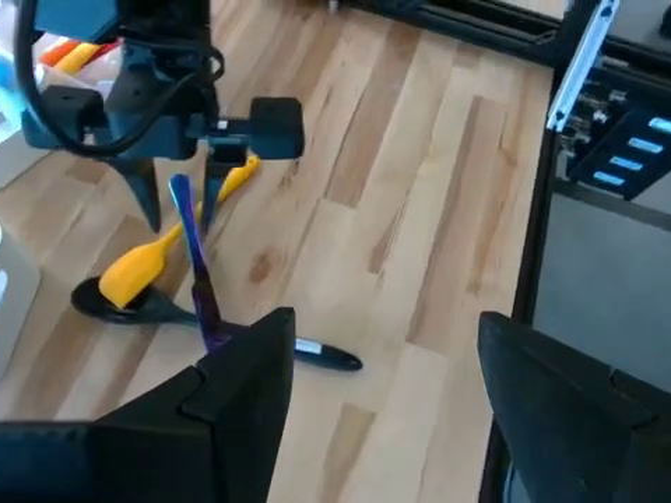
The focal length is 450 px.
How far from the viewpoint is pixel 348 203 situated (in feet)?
1.608

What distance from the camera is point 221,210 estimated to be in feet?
1.557

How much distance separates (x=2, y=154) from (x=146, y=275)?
0.187m

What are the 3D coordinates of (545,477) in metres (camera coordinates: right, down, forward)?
(0.035, 0.038, 0.075)

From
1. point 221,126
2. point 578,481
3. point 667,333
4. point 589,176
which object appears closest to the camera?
point 578,481

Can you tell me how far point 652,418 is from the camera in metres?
0.057

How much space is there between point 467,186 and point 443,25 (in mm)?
249

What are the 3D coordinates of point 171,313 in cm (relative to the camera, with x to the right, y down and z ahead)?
(-14.8, 5.6, 40.8)

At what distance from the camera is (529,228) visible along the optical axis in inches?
19.49

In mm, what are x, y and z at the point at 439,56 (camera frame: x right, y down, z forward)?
(137, -257, 595)

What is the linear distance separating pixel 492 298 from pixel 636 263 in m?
1.325

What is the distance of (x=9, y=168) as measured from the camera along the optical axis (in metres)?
0.456

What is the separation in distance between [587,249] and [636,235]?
0.204 m

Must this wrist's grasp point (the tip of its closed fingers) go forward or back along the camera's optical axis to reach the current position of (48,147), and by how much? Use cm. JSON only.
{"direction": "forward", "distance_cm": 19.9}

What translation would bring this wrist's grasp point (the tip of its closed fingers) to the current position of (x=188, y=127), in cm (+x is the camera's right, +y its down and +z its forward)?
(-10.5, -9.9, 18.0)

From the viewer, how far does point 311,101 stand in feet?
1.791

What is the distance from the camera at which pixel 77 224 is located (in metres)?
0.456

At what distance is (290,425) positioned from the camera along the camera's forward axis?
39.2cm

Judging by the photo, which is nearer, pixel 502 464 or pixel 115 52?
pixel 502 464

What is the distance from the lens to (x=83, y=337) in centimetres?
41.0

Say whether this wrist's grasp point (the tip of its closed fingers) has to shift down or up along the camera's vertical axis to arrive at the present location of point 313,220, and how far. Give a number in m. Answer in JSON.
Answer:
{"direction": "up", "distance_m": 0.053}

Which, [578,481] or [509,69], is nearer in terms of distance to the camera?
[578,481]

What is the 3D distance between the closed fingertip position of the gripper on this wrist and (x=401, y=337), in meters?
0.333

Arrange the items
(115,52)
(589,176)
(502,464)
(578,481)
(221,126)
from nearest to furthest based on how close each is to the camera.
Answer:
(578,481), (221,126), (502,464), (115,52), (589,176)

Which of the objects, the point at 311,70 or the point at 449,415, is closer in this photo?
the point at 449,415

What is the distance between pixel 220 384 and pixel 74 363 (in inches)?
15.83

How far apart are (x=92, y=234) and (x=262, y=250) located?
0.169m
